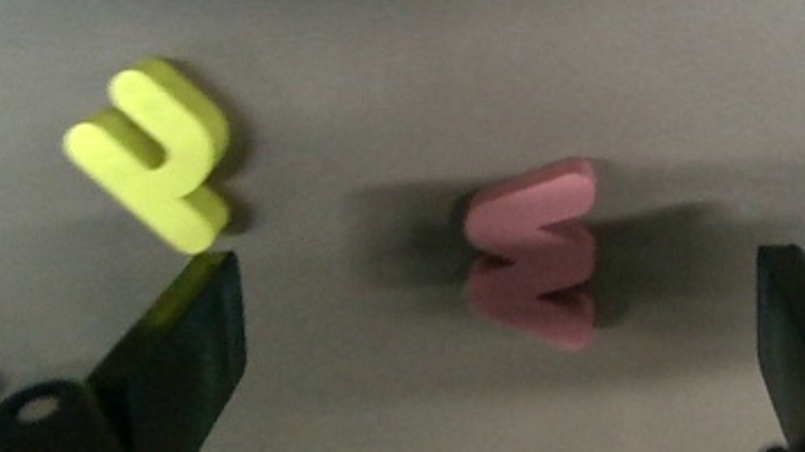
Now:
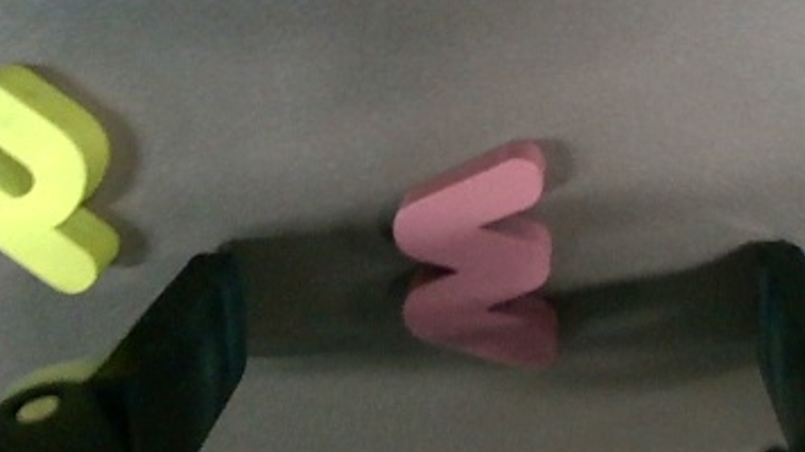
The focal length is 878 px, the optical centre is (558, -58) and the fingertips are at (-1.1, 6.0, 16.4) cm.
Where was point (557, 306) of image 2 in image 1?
[596, 295]
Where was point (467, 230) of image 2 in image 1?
[526, 229]
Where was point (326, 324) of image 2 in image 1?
[400, 292]
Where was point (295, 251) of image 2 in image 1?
[379, 231]
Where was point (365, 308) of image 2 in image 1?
[433, 282]
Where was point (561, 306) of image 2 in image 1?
[599, 293]
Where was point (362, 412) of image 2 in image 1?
[422, 373]
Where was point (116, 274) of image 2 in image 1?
[225, 240]
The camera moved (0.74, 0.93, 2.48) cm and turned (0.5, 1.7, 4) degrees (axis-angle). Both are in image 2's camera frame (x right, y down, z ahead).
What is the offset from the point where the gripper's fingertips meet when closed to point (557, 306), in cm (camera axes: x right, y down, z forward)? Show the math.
In image 1: (596, 295)
Lens distortion: small
Corrected for the turn = (596, 295) rotated by (-0.5, -1.7, -4) degrees = (595, 301)
Disparity in x = 595 - 557 = 38 px
Pixels from centre = 595 - 558 = 37 px
Depth = (focal length × move right - pixels from centre × move ahead) / disparity = (878 × 0.74 - 37 × 2.48) / 38 = (649.72 - 91.76) / 38 = 557.96 / 38 = 14.7 cm
Right of the camera = (x - centre x) × depth / focal length = (557 - 558) × 14.7 / 878 = 0.0 cm
Down from the camera = (y - centre y) × depth / focal length = (306 - (-58)) × 14.7 / 878 = 6.1 cm
Offset = (right, down, depth) - fingertips = (0.0, 6.1, 14.7) - (-1.1, 6.0, 16.4) = (1.1, 0.1, -1.7) cm
Would the fingertips close on that exact spot? yes
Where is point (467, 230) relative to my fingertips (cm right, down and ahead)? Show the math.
In image 1: (526, 229)
Lens distortion: small
Corrected for the turn = (526, 229) rotated by (-0.5, -1.7, -4) degrees = (520, 240)
Disparity in x = 520 - 467 = 53 px
Pixels from centre = 520 - 558 = -38 px
Depth = (focal length × move right - pixels from centre × move ahead) / disparity = (878 × 0.74 - (-38) × 2.48) / 53 = (649.72 - (-94.24)) / 53 = 743.96 / 53 = 14.0 cm
Right of the camera = (x - centre x) × depth / focal length = (467 - 558) × 14.0 / 878 = -1.5 cm
Down from the camera = (y - centre y) × depth / focal length = (230 - (-58)) × 14.0 / 878 = 4.6 cm
Offset = (right, down, depth) - fingertips = (-1.5, 4.6, 14.0) - (-1.1, 6.0, 16.4) = (-0.4, -1.4, -2.4) cm
Would the fingertips close on that exact spot? maybe
